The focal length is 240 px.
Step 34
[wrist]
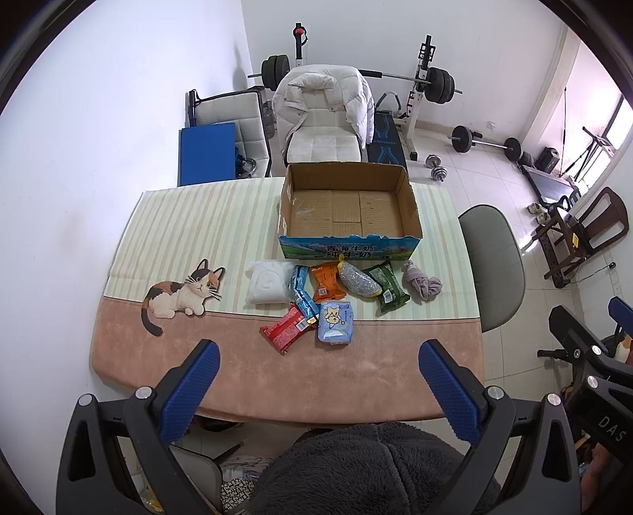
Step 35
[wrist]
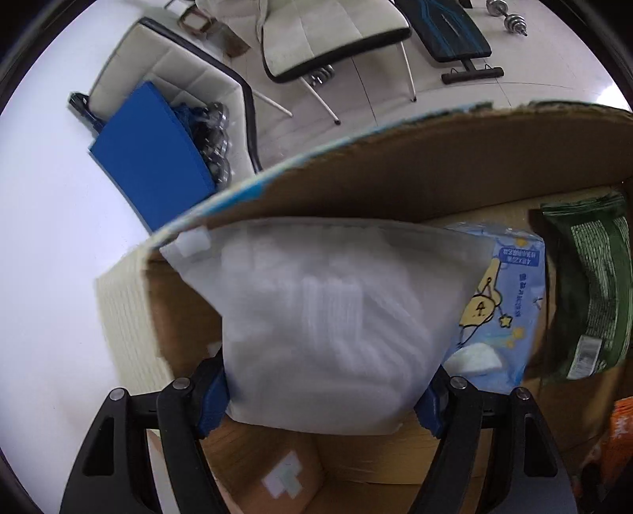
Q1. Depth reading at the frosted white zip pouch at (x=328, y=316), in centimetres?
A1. Roughly 7.9 cm

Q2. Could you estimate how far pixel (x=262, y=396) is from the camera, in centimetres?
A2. Roughly 8.8 cm

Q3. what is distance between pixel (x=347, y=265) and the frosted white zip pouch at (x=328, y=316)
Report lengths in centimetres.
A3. Roughly 1.8 cm

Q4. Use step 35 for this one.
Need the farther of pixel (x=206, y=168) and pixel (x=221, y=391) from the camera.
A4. Pixel (x=206, y=168)

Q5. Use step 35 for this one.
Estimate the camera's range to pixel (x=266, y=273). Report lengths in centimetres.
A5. Roughly 8.0 cm

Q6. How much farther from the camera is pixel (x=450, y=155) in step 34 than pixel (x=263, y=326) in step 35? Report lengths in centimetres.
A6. 184.8 cm

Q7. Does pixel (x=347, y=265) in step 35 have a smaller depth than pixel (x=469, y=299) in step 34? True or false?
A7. True

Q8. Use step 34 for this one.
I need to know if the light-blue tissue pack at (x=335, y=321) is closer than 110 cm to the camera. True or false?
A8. True

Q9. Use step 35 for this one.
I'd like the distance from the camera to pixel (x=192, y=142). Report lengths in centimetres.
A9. Roughly 56.5 cm

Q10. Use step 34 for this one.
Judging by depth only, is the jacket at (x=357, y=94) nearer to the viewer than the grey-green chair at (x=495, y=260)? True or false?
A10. False

